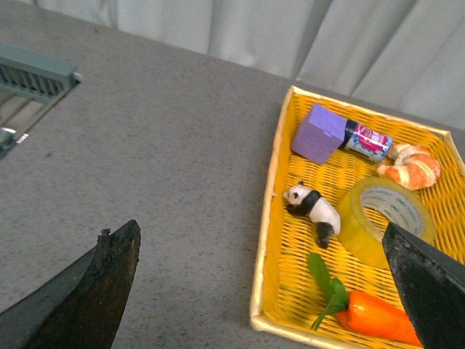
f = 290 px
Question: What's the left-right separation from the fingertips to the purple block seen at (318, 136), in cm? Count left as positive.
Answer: -11.8

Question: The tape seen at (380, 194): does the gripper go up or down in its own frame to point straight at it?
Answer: down

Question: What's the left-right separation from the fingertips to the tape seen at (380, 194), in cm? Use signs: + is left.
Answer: -19.8

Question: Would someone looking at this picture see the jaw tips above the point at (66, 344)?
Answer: yes

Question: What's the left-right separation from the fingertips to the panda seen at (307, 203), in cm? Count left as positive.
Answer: -8.6

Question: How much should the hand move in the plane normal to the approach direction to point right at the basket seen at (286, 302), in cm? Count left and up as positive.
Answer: [-5.0, -20.8]

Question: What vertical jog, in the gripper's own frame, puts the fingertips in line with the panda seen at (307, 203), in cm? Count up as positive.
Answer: -14.4

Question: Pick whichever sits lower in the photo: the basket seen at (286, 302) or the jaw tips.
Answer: the basket seen at (286, 302)

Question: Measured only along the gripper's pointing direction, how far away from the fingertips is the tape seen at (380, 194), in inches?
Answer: 10.2

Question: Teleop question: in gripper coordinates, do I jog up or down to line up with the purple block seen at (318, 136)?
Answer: down

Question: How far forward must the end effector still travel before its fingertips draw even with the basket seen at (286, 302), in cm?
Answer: 12.7

